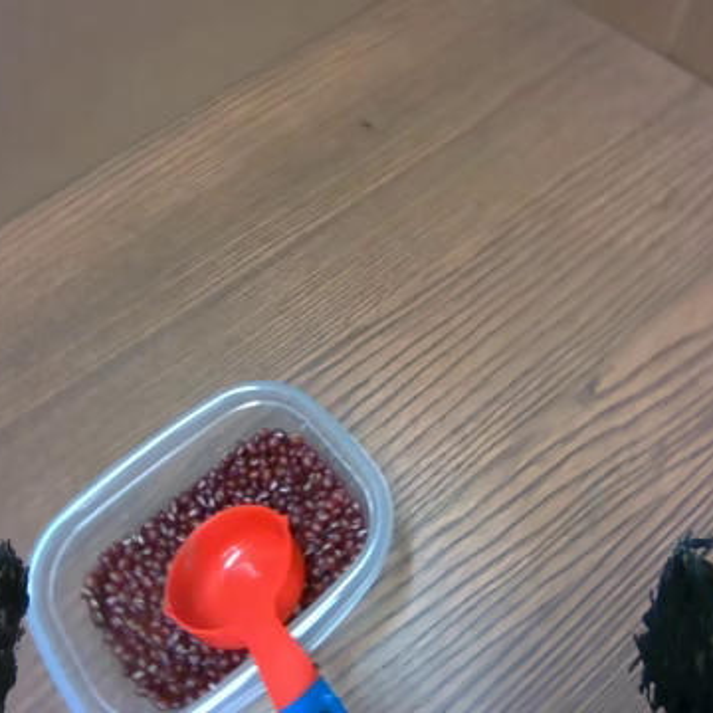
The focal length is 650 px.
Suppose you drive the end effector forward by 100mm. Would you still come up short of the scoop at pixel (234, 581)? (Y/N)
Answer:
Y
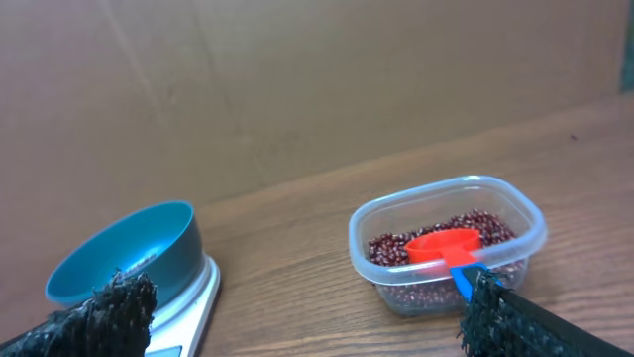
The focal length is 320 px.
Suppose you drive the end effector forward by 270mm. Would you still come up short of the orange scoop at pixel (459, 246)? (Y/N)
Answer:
N
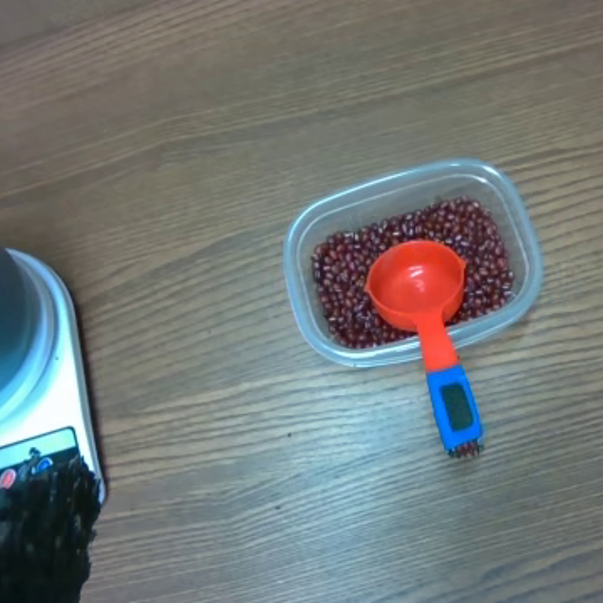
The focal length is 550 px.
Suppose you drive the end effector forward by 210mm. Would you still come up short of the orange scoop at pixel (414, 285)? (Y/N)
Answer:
Y
